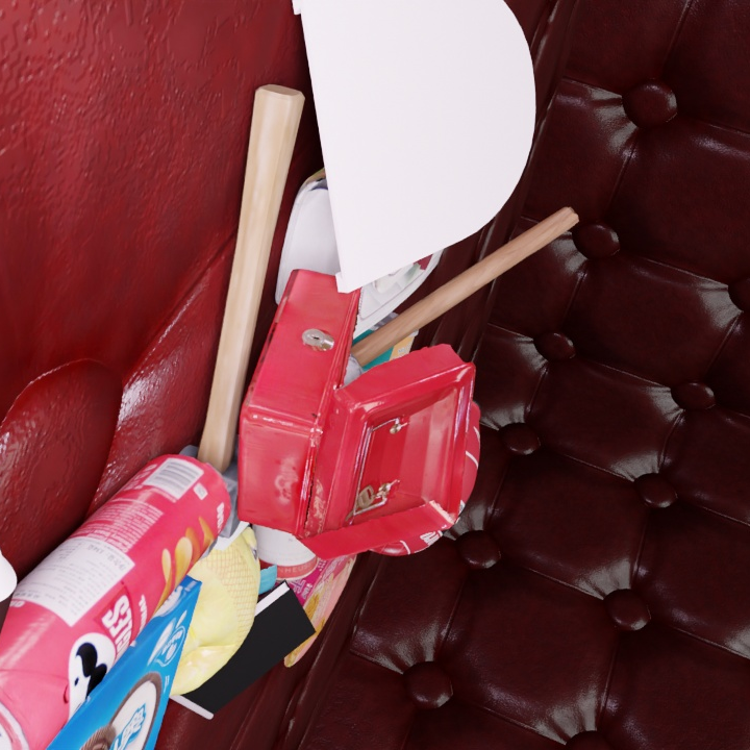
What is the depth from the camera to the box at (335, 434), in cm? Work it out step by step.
Opposite edges: (328, 274), (328, 560)
Physical span across the line of sight ≈ 20.1 cm
Span in the image = 560 - 274 = 286 px
Focal length ≈ 960 px
Depth = focal length * physical span / span in the image = 960 * 20.1 / 286 = 67.5 cm
